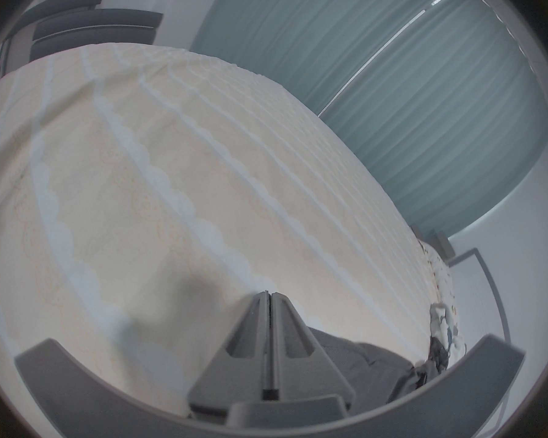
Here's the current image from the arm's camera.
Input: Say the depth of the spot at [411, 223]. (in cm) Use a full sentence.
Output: The camera sees the spot at [411, 223] at a depth of 122.9 cm.
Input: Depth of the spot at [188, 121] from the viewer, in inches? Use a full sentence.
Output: From the lens, the spot at [188, 121] is about 5.7 in away.
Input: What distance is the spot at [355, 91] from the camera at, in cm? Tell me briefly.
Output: The spot at [355, 91] is at a depth of 89.4 cm.
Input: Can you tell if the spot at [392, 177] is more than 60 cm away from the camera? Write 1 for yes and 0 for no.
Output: 1
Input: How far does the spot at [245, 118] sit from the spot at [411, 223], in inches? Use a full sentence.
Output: The vector from the spot at [411, 223] to the spot at [245, 118] has a length of 67.2 in.
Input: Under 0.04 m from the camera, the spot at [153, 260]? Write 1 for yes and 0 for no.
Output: 0
